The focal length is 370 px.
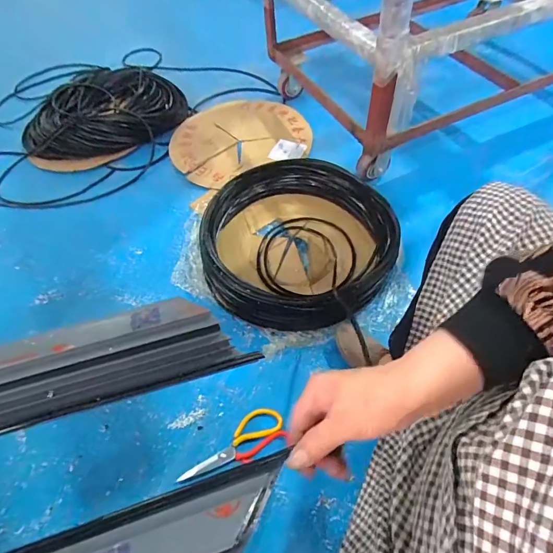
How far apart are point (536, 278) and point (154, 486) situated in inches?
27.64

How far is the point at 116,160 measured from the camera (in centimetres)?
124.4

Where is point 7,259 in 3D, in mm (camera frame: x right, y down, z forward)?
(-728, -47, 1006)

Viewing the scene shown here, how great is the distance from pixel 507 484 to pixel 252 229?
35.24 inches

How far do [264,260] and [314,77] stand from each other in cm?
88.0

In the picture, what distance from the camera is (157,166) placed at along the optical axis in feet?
3.96

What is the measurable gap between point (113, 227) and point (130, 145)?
34.4 cm

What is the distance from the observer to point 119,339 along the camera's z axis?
30.9 centimetres

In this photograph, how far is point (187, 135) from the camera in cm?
126.2

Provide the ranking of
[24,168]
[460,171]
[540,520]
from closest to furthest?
1. [540,520]
2. [460,171]
3. [24,168]

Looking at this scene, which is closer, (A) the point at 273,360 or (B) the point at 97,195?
(A) the point at 273,360

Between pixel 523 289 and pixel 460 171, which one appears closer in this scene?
pixel 523 289

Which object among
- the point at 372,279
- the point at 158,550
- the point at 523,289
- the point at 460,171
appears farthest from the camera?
the point at 460,171

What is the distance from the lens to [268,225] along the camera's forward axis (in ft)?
3.39

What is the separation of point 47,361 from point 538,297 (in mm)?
394

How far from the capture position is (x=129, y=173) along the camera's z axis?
3.945 feet

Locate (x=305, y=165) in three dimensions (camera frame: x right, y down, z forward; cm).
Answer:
(8.0, -30.5, 102.6)

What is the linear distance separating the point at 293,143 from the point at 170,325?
1042 mm

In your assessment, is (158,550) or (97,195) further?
(97,195)

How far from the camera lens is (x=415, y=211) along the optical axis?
103.0 centimetres

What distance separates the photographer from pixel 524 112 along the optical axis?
121.4 centimetres

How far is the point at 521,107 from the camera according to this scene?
3.979ft

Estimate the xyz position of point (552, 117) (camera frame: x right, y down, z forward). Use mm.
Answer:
(907, -525, 1225)
